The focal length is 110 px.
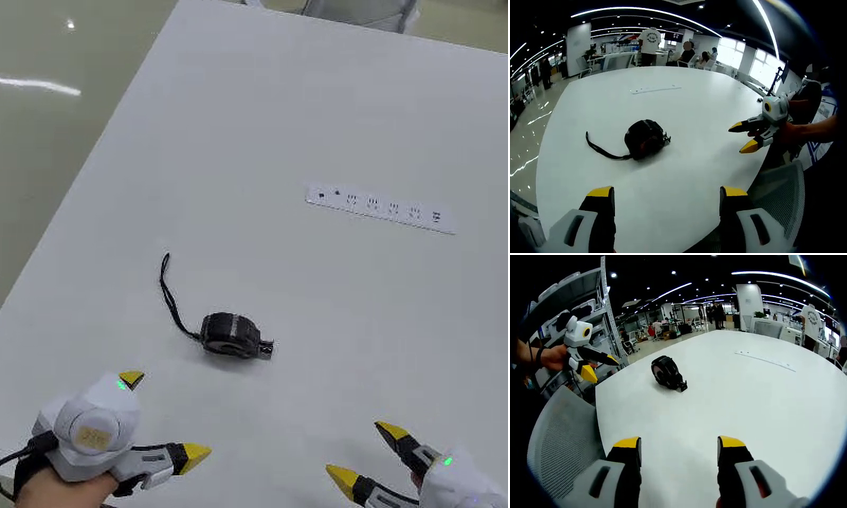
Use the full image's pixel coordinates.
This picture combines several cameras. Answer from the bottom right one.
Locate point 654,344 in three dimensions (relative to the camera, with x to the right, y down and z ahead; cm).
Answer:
(-106.2, -163.3, 425.0)

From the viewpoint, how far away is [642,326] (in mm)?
5337

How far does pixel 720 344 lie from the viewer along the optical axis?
23.23 inches

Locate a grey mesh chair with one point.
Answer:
(560, 439)

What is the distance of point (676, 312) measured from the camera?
4.651 m

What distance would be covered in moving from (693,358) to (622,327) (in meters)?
6.039

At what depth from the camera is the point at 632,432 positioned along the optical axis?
8.49 inches

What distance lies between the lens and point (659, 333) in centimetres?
474.9

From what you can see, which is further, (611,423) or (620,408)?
(620,408)

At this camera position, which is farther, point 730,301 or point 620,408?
point 730,301

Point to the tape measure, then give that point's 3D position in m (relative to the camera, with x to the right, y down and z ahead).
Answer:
[667, 372], at (-0.034, -0.032, 0.295)

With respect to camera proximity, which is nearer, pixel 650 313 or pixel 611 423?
pixel 611 423

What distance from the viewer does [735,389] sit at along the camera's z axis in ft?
0.871

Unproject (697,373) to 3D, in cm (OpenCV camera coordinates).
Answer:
(5.7, -3.9, 36.6)

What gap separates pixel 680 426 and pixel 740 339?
70.2cm

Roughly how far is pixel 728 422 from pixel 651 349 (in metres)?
3.975

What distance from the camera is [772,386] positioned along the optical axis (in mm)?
234

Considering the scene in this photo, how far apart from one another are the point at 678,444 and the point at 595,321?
4.719ft

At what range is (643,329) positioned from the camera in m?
5.145
